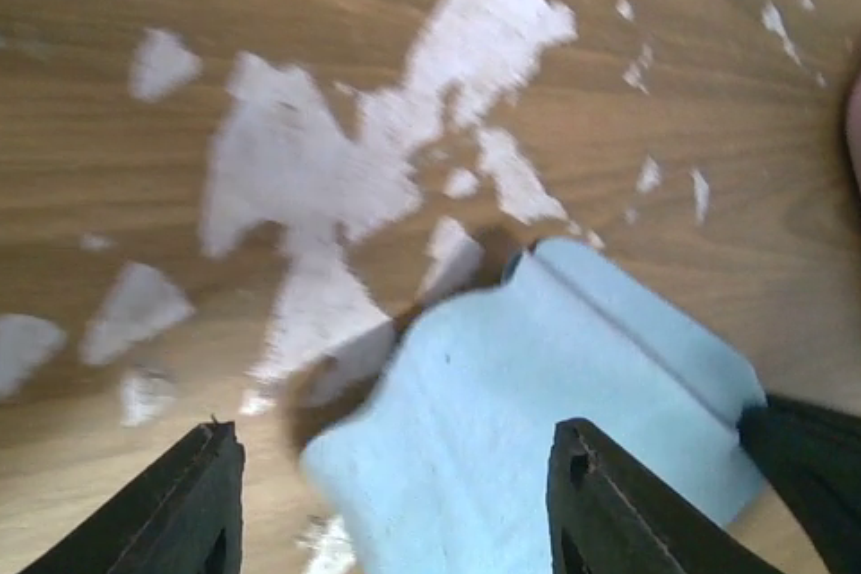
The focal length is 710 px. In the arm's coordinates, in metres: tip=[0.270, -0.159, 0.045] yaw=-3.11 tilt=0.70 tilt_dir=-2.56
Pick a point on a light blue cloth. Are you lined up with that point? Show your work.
Light blue cloth: at (434, 476)
Going straight down, the gripper lands at: (276, 390)
Offset right in the image ~ 0.034 m
Offset up in the image ~ -0.026 m
Image right, in the arm's axes = (cos(yaw), sin(yaw)) = (cos(-3.11), sin(-3.11)) = (-1.000, -0.032)
Image up, in the arm's axes = (-sin(yaw), cos(yaw)) = (0.032, -1.000)
Move = offset right * image right + offset up * image up = 0.034 * (-1.000, -0.032) + (-0.026) * (0.032, -1.000) = (-0.035, 0.025) m
Target = tip + move = (0.270, -0.159) + (-0.035, 0.025) = (0.235, -0.134) m
Distance to move = sqrt((-0.035)**2 + 0.025**2) = 0.043 m
Lined up (within 0.02 m)? 0.043 >= 0.02, so no
